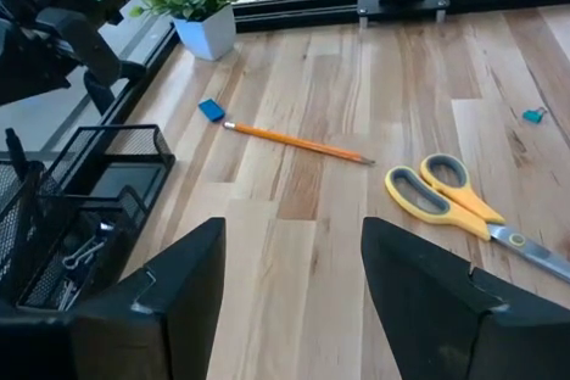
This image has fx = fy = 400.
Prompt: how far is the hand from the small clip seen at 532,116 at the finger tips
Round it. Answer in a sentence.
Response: The distance from the fingertips to the small clip seen at 532,116 is 39 centimetres.

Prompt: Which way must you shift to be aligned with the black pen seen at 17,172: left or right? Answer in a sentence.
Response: To line up with the black pen seen at 17,172, the gripper must shift left.

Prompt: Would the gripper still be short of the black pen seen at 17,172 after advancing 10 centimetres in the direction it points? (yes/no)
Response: Yes

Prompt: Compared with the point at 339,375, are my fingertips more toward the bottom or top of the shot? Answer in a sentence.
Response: The fingertips are closer to the top edge than the point at 339,375.

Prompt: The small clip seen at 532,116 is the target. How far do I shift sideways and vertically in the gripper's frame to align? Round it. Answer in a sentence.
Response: To line the gripper up with the small clip seen at 532,116 in its own frame, it should move 26 centimetres right and 3 centimetres down.

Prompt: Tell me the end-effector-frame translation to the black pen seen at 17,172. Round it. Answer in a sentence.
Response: Measured from the fingertips in the end effector's frame, the black pen seen at 17,172 lies 22 centimetres left, 6 centimetres down and 21 centimetres forward.

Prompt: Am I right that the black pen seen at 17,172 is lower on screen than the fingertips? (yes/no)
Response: No.

